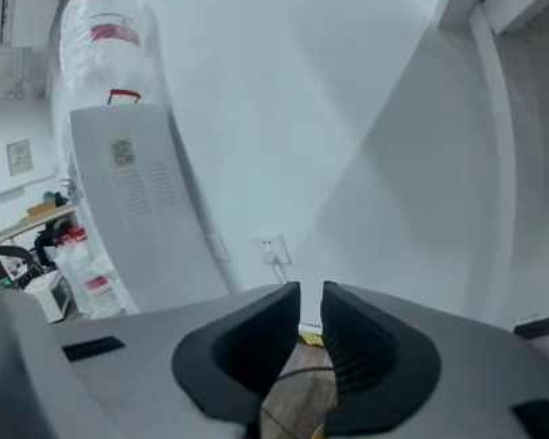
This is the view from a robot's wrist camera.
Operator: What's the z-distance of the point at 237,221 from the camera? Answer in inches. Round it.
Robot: 22 in.
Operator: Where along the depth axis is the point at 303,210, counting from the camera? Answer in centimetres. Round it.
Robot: 44 cm.
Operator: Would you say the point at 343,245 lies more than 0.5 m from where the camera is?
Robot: Nope.
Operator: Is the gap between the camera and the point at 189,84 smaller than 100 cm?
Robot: Yep.
